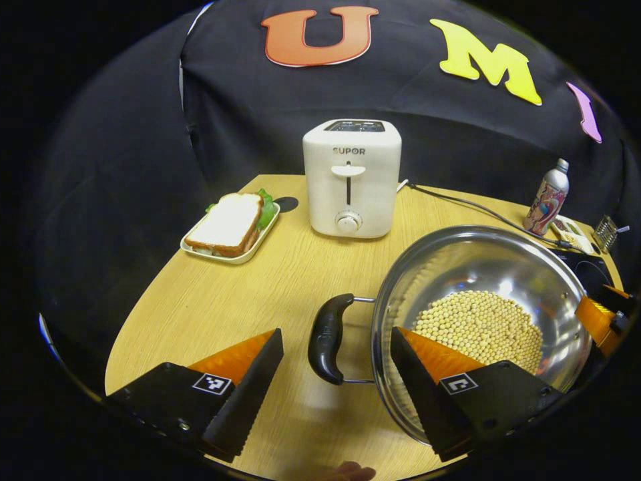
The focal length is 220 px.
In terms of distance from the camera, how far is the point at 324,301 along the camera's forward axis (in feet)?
0.712

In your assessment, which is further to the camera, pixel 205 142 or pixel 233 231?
pixel 205 142

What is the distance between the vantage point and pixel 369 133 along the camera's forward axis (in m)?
0.215

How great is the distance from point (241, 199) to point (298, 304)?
211mm

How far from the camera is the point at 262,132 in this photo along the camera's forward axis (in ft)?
1.562

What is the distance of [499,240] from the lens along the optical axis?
17.4 cm

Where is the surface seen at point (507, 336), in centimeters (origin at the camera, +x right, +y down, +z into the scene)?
(19.7, 11.7, 13.9)

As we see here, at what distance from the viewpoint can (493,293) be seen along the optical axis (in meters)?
0.185

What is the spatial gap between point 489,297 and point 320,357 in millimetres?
210

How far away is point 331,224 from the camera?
27.3cm

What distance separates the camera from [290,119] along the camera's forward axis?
44.6 centimetres

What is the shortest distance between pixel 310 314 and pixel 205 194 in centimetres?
55.5

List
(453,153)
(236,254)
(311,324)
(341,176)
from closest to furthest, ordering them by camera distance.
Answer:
(311,324)
(341,176)
(236,254)
(453,153)

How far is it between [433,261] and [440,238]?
0.027 meters

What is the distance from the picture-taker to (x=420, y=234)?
0.955 ft

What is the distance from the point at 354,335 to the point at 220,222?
0.241m

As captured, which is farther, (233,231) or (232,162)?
(232,162)

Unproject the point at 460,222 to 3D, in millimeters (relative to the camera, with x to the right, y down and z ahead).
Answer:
(238, -37, 308)

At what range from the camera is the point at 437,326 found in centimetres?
17.1

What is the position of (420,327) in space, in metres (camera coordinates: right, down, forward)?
(0.095, 0.096, 0.174)

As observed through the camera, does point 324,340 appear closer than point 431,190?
Yes

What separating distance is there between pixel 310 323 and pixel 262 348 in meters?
0.090

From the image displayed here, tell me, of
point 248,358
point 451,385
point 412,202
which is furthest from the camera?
point 412,202
